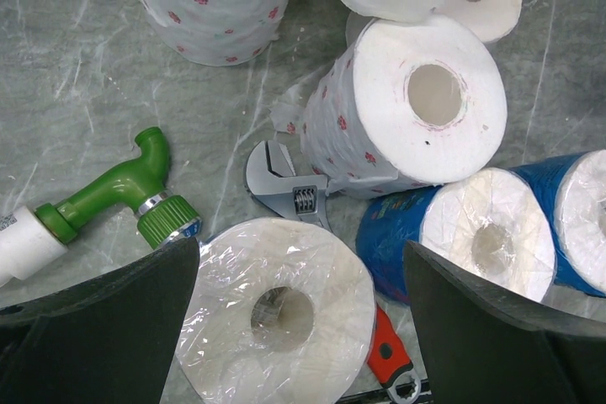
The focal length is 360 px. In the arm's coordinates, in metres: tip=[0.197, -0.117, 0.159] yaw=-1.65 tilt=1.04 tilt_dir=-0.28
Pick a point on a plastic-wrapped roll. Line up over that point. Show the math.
Plastic-wrapped roll: pixel (593, 187)
Spot straight below the gripper: (272, 247)
Gap right in the image ≈ 0.242 m
Gap up in the image ≈ 0.048 m
Image right, in the arm's axes = (cos(yaw), sin(yaw)) = (cos(-1.65), sin(-1.65)) = (-0.079, -0.997)
Image up, in the arm's axes = (-sin(yaw), cos(yaw)) = (0.997, -0.079)
Move = gap right * image right + gap up * image up = 0.242 * (-0.079, -0.997) + 0.048 * (0.997, -0.079) = (0.029, -0.245) m
New position = tip + move = (0.197, -0.117) + (0.029, -0.245) = (0.226, -0.362) m
Length of the move = sqrt(0.029^2 + (-0.245)^2) = 0.247 m
Lined up already (within 0.02 m)? 0.247 >= 0.02, so no
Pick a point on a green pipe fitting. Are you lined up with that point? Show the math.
Green pipe fitting: pixel (132, 181)
Spot straight below the gripper: (272, 247)
Gap right in the image ≈ -0.082 m
Gap up in the image ≈ 0.044 m
Image right, in the arm's axes = (cos(yaw), sin(yaw)) = (cos(-1.65), sin(-1.65)) = (-0.079, -0.997)
Image up, in the arm's axes = (-sin(yaw), cos(yaw)) = (0.997, -0.079)
Move = gap right * image right + gap up * image up = -0.082 * (-0.079, -0.997) + 0.044 * (0.997, -0.079) = (0.050, 0.078) m
New position = tip + move = (0.197, -0.117) + (0.050, 0.078) = (0.247, -0.039) m
Length of the move = sqrt(0.050^2 + 0.078^2) = 0.093 m
Lined up (within 0.02 m)? 0.093 >= 0.02, so no
